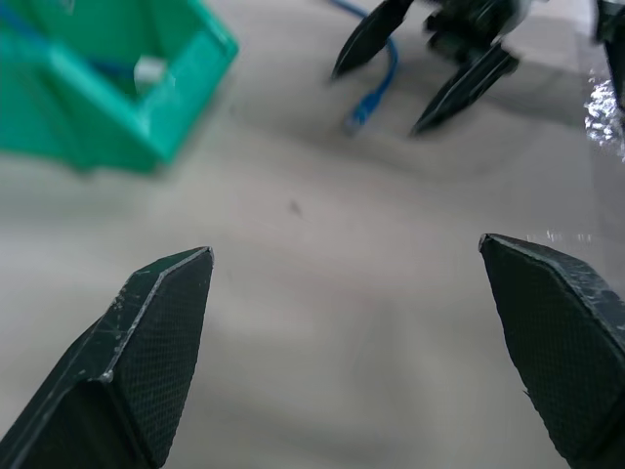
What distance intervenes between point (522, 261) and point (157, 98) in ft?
0.618

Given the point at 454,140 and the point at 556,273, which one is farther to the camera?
the point at 454,140

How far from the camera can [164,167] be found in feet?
0.664

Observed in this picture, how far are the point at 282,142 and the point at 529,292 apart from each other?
16.6cm

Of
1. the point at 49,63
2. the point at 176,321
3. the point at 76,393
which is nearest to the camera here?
the point at 76,393

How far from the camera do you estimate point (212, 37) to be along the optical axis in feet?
0.779

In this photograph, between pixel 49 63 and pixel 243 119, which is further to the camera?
pixel 243 119

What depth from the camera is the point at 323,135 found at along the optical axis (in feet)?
0.731

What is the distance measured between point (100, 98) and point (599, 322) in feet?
0.647

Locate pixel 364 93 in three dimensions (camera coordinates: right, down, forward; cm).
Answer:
(3.4, -9.2, 24.9)

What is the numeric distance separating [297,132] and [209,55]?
2.98 inches

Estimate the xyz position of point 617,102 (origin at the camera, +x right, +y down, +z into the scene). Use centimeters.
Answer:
(20.2, -8.9, 25.1)

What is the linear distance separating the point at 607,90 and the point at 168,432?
328mm

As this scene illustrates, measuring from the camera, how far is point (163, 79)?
8.05 inches

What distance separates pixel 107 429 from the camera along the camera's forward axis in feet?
0.193

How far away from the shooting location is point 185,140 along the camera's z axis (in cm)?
21.4

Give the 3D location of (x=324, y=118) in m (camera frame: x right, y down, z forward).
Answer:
(0.007, -0.071, 0.232)

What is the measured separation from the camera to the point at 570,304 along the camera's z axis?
6.6 cm

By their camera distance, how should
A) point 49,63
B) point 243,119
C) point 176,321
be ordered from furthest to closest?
1. point 243,119
2. point 49,63
3. point 176,321

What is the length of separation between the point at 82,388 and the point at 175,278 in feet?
0.087

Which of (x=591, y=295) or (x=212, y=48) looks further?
(x=212, y=48)

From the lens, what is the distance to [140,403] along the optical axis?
0.202 ft

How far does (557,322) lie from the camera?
0.069 m
